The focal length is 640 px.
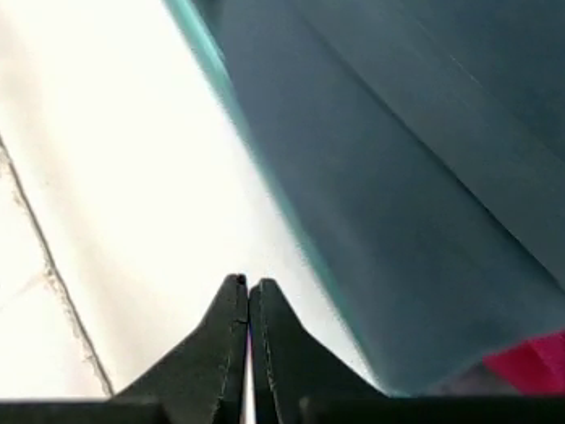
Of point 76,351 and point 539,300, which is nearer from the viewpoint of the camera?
point 539,300

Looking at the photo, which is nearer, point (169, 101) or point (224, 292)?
point (224, 292)

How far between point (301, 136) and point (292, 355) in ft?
0.38

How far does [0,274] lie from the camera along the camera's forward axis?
46.1 cm

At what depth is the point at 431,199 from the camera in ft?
0.61

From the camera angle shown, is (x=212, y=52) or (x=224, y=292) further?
(x=212, y=52)

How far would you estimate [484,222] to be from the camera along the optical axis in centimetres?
17.9

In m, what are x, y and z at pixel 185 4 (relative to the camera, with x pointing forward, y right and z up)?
(0.229, -0.035, 0.076)

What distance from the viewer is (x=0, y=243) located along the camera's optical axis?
459mm

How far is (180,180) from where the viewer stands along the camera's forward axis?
0.38 m

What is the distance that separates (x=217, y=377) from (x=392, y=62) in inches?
4.76

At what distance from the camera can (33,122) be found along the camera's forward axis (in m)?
0.44

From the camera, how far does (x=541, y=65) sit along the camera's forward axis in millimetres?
164

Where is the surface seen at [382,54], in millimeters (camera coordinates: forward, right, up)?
(182, 29, 45)

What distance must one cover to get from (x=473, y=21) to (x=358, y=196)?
2.38 inches

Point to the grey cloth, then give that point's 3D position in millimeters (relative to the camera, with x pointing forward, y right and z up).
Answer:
[509,46], at (166, 59, 43)

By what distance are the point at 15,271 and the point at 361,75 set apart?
35.3cm

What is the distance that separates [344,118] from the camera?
0.638 ft
